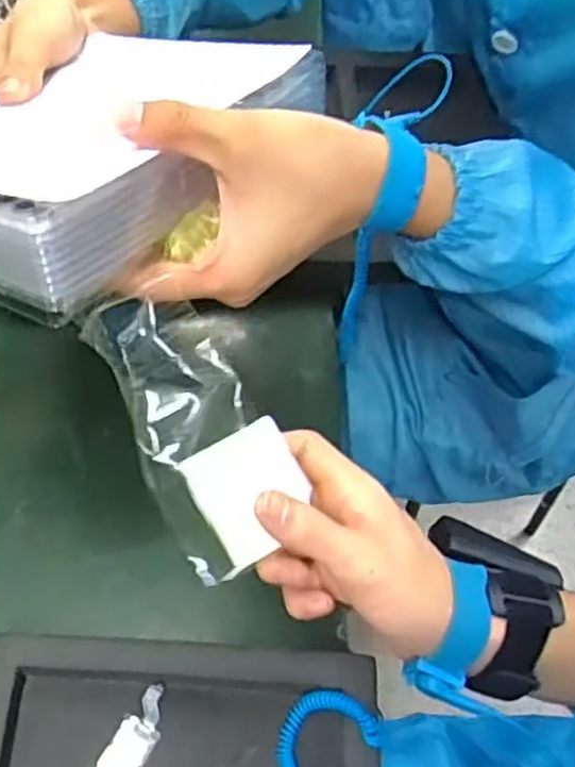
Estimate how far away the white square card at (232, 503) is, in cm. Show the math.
Edges: (216, 442), (275, 552)
Real size ≈ 6.1 cm
Size in the image = √((275 - 216)² + (552 - 442)²) = 125 px
Focal length ≈ 760 px
Distance from the camera = focal length × real size / size in the image = 760 × 6.1 / 125 = 37.1 cm
